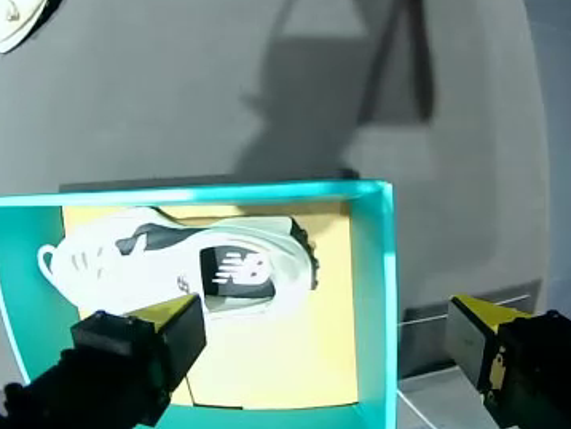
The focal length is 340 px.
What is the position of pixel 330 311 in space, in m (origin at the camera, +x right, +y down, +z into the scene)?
(0.049, 0.111, 0.372)

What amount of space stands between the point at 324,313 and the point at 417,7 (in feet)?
1.268

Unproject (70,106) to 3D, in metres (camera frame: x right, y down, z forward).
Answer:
(-0.285, -0.127, 0.358)

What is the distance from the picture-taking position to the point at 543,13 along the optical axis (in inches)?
39.38

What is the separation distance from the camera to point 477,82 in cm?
34.4

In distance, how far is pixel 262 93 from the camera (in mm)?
352

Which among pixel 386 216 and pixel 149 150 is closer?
pixel 386 216

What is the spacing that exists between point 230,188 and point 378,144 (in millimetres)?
202

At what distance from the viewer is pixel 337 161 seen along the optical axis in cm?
35.8

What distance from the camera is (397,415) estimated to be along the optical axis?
0.388 m

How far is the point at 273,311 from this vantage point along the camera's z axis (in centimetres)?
28.1

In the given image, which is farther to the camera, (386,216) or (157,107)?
(157,107)

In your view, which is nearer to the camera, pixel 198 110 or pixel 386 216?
pixel 386 216

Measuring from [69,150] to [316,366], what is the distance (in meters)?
0.403

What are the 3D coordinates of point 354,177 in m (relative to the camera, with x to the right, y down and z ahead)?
(0.075, -0.040, 0.360)

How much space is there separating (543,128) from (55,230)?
2.129ft

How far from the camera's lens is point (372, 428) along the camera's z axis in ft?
1.000

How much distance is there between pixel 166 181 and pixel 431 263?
319 mm

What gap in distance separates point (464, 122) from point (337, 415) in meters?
0.394

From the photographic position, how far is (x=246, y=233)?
11.15 inches

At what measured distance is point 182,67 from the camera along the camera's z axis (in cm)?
35.0
